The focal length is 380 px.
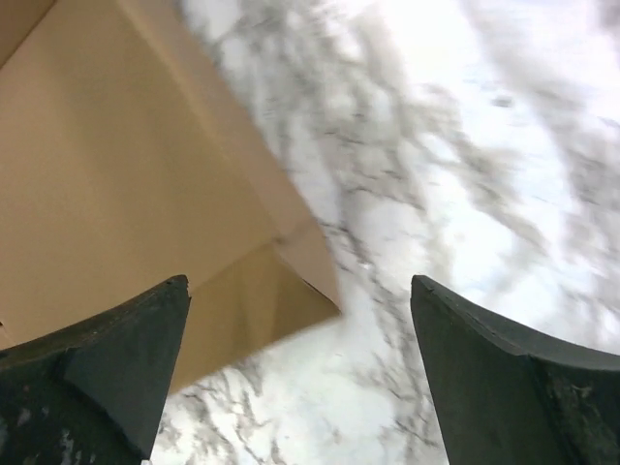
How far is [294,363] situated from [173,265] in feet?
0.372

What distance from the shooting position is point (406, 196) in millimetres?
249

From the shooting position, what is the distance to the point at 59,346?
0.081 metres

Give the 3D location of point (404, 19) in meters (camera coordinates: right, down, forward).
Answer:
(0.056, -0.131, 0.229)

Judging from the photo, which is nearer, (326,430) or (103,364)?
(103,364)

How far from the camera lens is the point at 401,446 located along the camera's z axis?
0.940 ft

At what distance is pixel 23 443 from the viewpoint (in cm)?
6.6

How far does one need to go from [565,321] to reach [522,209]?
3.30 inches

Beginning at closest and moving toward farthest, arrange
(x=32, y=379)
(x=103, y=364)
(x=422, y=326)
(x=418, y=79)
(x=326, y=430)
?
(x=32, y=379) → (x=103, y=364) → (x=422, y=326) → (x=418, y=79) → (x=326, y=430)

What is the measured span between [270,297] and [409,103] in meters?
0.147

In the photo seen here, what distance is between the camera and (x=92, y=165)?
0.260 m

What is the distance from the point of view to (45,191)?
0.880 ft

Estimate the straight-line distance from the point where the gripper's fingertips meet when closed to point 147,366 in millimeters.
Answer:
60

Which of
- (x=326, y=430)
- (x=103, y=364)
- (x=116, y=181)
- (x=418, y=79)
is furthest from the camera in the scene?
(x=326, y=430)

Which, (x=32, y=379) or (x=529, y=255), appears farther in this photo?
(x=529, y=255)

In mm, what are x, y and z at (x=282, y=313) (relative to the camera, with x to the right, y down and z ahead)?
(-16, 41, 201)

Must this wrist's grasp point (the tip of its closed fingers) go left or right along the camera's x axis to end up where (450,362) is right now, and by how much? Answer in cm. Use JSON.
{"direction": "right", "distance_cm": 4.4}

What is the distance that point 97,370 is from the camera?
0.284 ft

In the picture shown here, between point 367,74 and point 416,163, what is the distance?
0.064 metres

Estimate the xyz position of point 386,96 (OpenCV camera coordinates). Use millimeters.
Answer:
(46, -88, 239)

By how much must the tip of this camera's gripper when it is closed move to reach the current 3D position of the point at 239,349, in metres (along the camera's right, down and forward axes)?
(-0.034, 0.043, 0.058)

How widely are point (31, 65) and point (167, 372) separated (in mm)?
245

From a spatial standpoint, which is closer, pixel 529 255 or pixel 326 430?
pixel 529 255

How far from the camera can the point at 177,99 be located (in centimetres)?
24.6

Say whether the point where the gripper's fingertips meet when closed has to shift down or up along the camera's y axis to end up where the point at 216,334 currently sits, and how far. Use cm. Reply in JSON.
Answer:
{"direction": "down", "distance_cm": 3.8}

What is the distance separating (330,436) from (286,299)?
0.154 metres

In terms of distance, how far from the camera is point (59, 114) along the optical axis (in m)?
0.255
